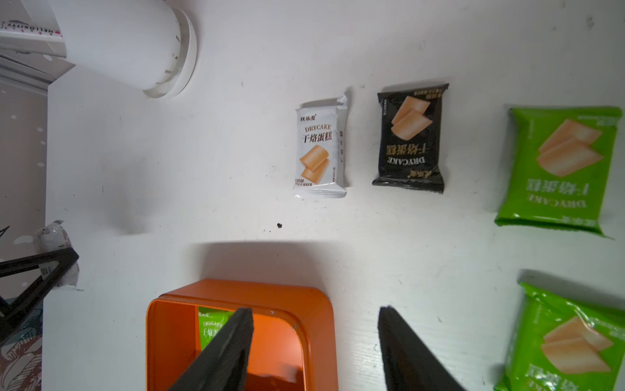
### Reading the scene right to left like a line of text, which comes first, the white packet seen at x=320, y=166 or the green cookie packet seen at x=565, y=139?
The green cookie packet.

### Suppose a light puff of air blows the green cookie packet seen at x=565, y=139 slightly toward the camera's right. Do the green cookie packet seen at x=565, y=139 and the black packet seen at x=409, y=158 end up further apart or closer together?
Further apart.

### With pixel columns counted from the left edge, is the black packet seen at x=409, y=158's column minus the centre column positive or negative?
Positive.

